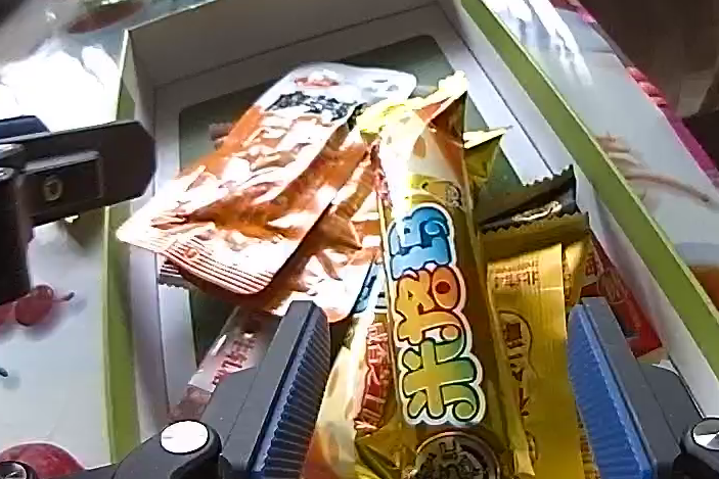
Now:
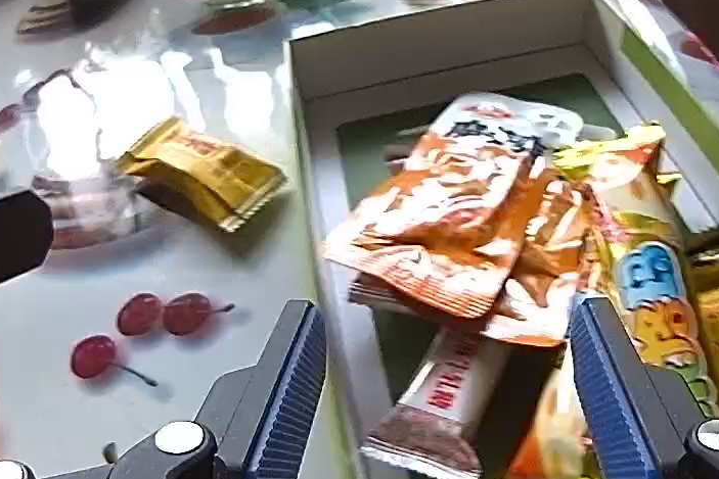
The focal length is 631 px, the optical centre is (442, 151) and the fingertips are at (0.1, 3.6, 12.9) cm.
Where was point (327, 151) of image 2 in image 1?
[169, 137]
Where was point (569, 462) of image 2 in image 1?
[343, 447]
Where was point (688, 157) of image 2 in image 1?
[525, 112]
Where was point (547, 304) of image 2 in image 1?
[341, 278]
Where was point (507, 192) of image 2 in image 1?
[312, 161]
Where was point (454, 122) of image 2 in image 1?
[279, 94]
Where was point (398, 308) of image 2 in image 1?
[193, 287]
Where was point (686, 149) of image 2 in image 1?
[522, 103]
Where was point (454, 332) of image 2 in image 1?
[244, 309]
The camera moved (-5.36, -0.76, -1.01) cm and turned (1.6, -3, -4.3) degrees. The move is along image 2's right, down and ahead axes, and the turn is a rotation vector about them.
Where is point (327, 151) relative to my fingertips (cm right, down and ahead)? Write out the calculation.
Match in image 1: (169, 137)
Lens distortion: too large to triangulate
Depth by eye: about 26.8 cm
Right of the camera = (x - centre x) * depth / focal length = (327 - 442) * 26.8 / 631 = -4.9 cm
Down from the camera = (y - centre y) * depth / focal length = (151 - 151) * 26.8 / 631 = 0.0 cm
Offset = (right, down, depth) - fingertips = (-4.9, 0.0, 26.8) - (0.1, 3.6, 12.9) = (-5.0, -3.6, 13.9) cm
Is that point where the fingertips would close? no
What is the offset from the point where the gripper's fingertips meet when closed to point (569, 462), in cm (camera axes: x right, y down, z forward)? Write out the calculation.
Match in image 1: (343, 447)
Lens distortion: too large to triangulate
Depth by eye: about 14.4 cm
Right of the camera: about 3.2 cm
Down from the camera: about 7.9 cm
Offset = (right, down, depth) - fingertips = (3.2, 7.9, 14.4) - (0.1, 3.6, 12.9) = (3.1, 4.3, 1.5) cm
Is that point where the fingertips would close? no
